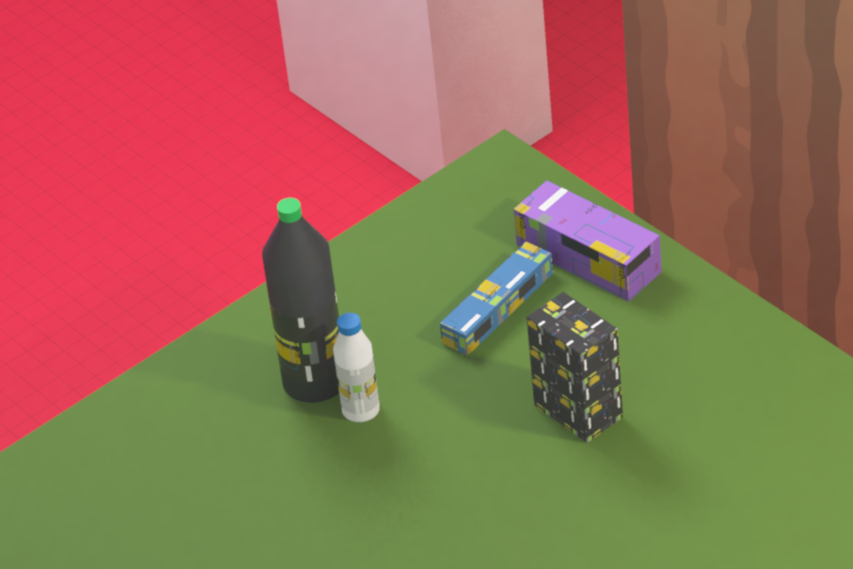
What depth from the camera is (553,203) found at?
4.492 m

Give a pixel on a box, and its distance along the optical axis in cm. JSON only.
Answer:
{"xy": [575, 366], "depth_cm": 416.3}

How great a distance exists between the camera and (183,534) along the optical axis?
4186 millimetres

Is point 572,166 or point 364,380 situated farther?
point 572,166

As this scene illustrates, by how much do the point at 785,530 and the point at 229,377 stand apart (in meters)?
0.793

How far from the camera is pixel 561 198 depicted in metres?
4.498

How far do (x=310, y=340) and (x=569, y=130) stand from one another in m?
1.714

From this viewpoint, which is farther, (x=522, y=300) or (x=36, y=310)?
(x=36, y=310)

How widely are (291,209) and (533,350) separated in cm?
36.5

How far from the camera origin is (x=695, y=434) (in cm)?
424.0

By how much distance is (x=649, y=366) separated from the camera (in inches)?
170.84

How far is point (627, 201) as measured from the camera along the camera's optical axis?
5738mm

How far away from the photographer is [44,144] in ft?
19.651

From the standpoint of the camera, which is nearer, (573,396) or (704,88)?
(573,396)

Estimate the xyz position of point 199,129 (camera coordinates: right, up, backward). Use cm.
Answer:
(-41.6, 28.4, -598.4)

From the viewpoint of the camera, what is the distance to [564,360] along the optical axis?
4176mm

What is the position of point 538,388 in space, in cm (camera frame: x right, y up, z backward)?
(14.6, -13.7, -427.2)

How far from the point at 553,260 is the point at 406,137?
51.90 inches
